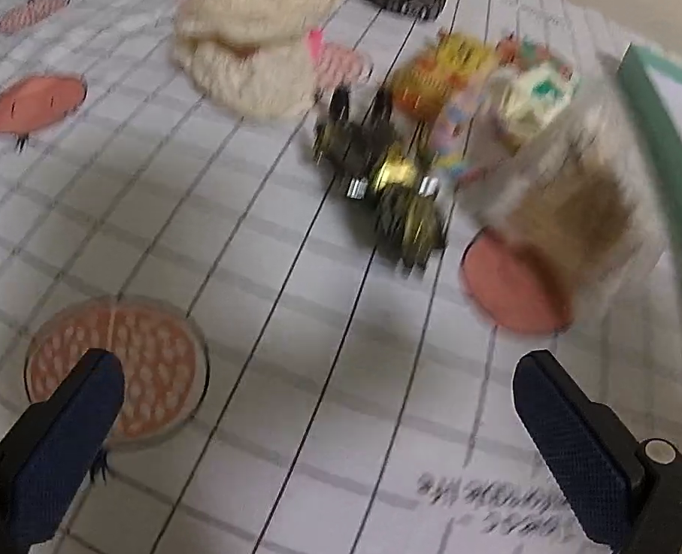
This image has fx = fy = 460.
**distance from camera to the spot at (666,88)?**
Approx. 33.3 cm

**Given the tablecloth at (242,305) and the spot at (601,5), return the one farther from the camera.**
The spot at (601,5)

**Distance of the spot at (195,382) from the lens?**
Approx. 15.7 cm

**Measure the straight-line distance from the spot at (99,367) to the tablecloth at (242,305).**
Approx. 8.3 cm

**depth of the spot at (99,367)**
Approx. 9.5 cm

